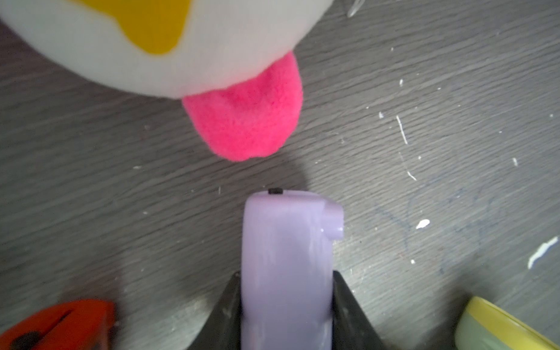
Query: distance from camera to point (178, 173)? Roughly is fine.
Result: 4 inches
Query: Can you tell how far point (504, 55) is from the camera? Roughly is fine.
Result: 5 inches
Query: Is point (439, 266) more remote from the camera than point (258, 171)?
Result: Yes
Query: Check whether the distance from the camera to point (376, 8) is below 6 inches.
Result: Yes
